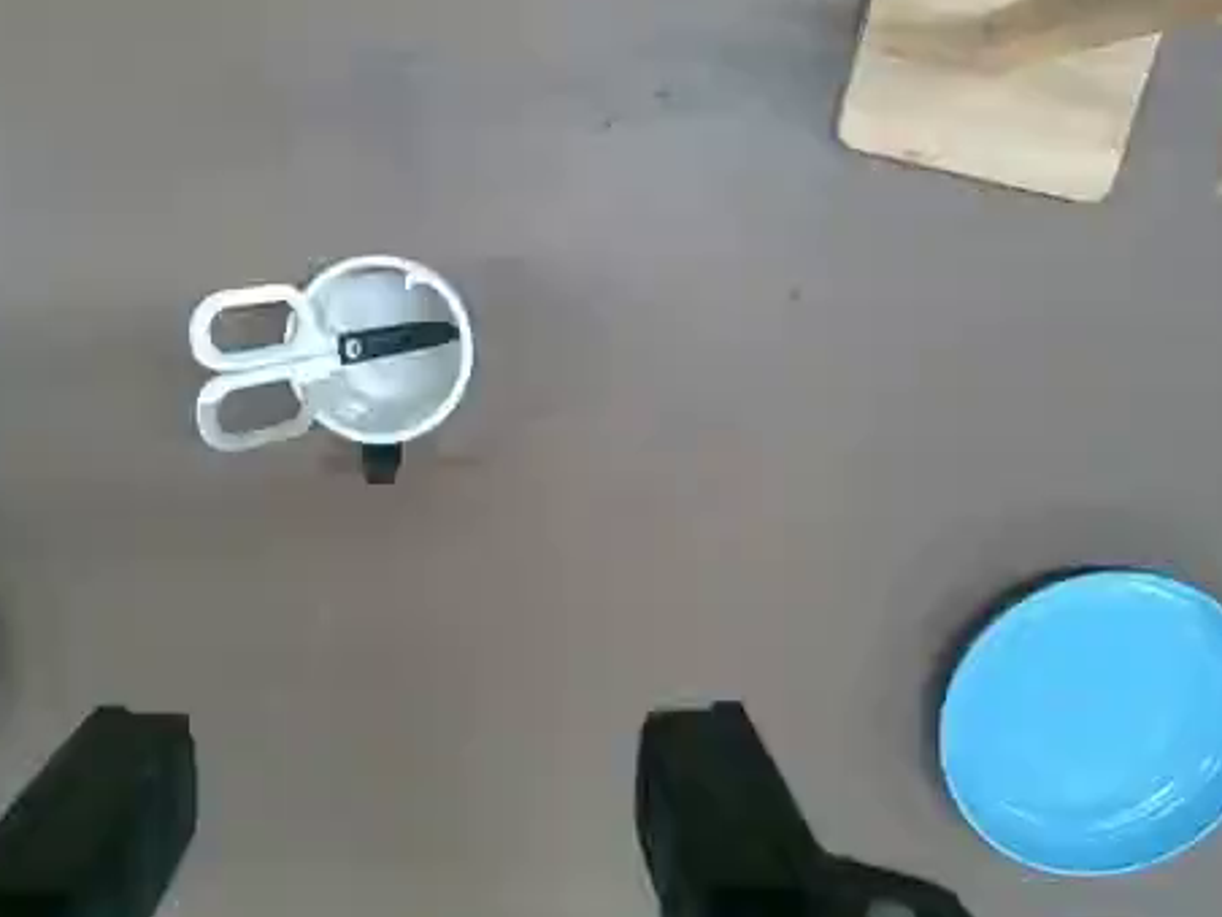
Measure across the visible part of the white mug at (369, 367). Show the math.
True size ≈ 13.0 cm
Opposite edges: (206, 367), (471, 367)
Size in the image = 471 - 206 = 265 px
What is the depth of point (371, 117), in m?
0.591
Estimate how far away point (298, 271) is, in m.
0.606
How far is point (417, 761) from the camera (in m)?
0.661
